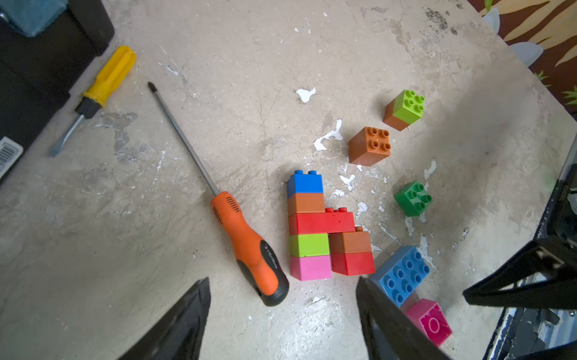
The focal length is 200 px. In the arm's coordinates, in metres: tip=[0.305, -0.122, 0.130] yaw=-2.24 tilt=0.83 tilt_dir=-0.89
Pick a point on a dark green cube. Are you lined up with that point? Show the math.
Dark green cube: pixel (413, 197)
Spot straight below the gripper: (263, 273)
Offset right in the picture ≈ 0.187 m
Offset up in the picture ≈ 0.075 m
Picture right, in the arm's axes = (cos(yaw), sin(yaw)) = (cos(-2.24), sin(-2.24)) = (-0.620, -0.784)
Picture up, in the arm's axes = (-sin(yaw), cos(yaw)) = (0.784, -0.620)
Move = offset right * picture right + offset up * picture up = 0.187 * (-0.620, -0.784) + 0.075 * (0.784, -0.620) = (-0.057, -0.193) m
Target = tip + move = (0.305, -0.122) + (-0.057, -0.193) = (0.248, -0.315) m
Distance to move = sqrt((-0.057)^2 + (-0.193)^2) = 0.201 m
Lined up (within 0.02 m)? 0.201 >= 0.02, so no
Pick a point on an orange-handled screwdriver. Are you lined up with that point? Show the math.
Orange-handled screwdriver: pixel (249, 246)
Spot straight below the gripper: (263, 273)
Offset right in the picture ≈ -0.013 m
Offset up in the picture ≈ 0.021 m
Picture right, in the arm's axes = (cos(yaw), sin(yaw)) = (cos(-2.24), sin(-2.24)) = (-0.620, -0.784)
Picture up, in the arm's axes = (-sin(yaw), cos(yaw)) = (0.784, -0.620)
Move = offset right * picture right + offset up * picture up = -0.013 * (-0.620, -0.784) + 0.021 * (0.784, -0.620) = (0.025, -0.003) m
Target = tip + move = (0.305, -0.122) + (0.025, -0.003) = (0.330, -0.125) m
Distance to move = sqrt(0.025^2 + (-0.003)^2) = 0.025 m
Lined up (within 0.02 m)? 0.025 >= 0.02, so no
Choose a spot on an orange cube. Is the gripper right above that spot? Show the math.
Orange cube: pixel (370, 145)
Spot straight below the gripper: (263, 273)
Offset right in the picture ≈ 0.120 m
Offset up in the picture ≈ 0.126 m
Picture right, in the arm's axes = (cos(yaw), sin(yaw)) = (cos(-2.24), sin(-2.24)) = (-0.620, -0.784)
Picture up, in the arm's axes = (-sin(yaw), cos(yaw)) = (0.784, -0.620)
Move = offset right * picture right + offset up * picture up = 0.120 * (-0.620, -0.784) + 0.126 * (0.784, -0.620) = (0.024, -0.172) m
Target = tip + move = (0.305, -0.122) + (0.024, -0.172) = (0.329, -0.294) m
Distance to move = sqrt(0.024^2 + (-0.172)^2) = 0.174 m
Lined up (within 0.02 m)? 0.174 >= 0.02, so no
